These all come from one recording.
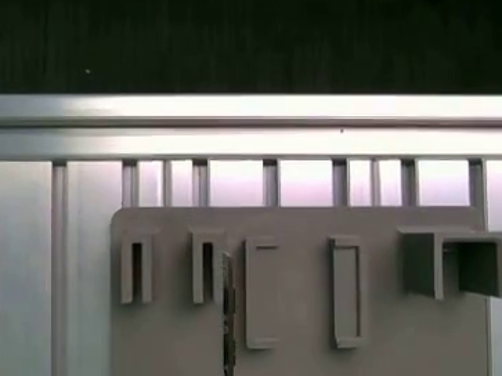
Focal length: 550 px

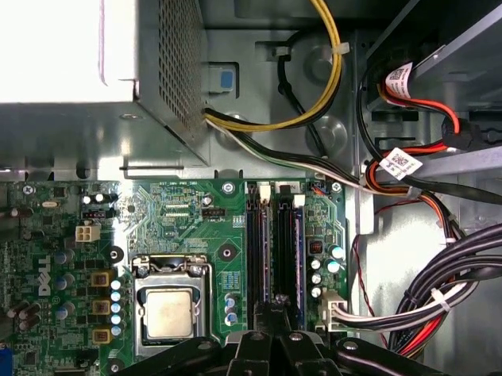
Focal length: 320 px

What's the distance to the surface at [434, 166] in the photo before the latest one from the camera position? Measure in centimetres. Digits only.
32.5
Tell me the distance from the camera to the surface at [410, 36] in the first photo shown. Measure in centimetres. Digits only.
119.2
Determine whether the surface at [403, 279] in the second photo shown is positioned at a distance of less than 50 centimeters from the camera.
Yes
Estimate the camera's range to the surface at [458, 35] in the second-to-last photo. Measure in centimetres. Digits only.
120.9
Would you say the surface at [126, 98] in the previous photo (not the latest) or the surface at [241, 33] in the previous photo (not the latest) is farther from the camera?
surface at [241, 33] in the previous photo (not the latest)
